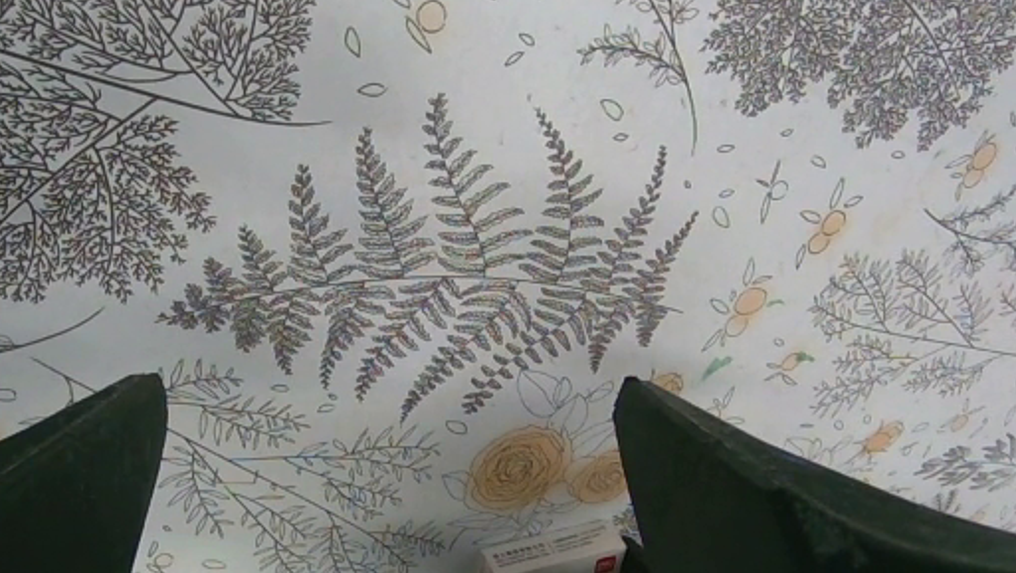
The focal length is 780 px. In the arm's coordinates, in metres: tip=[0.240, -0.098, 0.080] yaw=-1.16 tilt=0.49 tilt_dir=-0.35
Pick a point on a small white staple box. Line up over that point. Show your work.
Small white staple box: at (557, 572)
Spot straight below the gripper: (309, 252)
Gap right in the image: about 0.083 m
Gap up in the image: about -0.140 m
Image right, in the arm's axes = (cos(yaw), sin(yaw)) = (cos(-1.16), sin(-1.16)) = (0.399, -0.917)
Image up, in the arm's axes = (-sin(yaw), cos(yaw)) = (0.917, 0.399)
Move = gap right * image right + gap up * image up = 0.083 * (0.399, -0.917) + (-0.140) * (0.917, 0.399) = (-0.095, -0.132) m
New position = tip + move = (0.240, -0.098) + (-0.095, -0.132) = (0.145, -0.230) m
Distance to move = sqrt((-0.095)^2 + (-0.132)^2) = 0.163 m
Lined up before the move (within 0.02 m)? 0.163 >= 0.02, so no
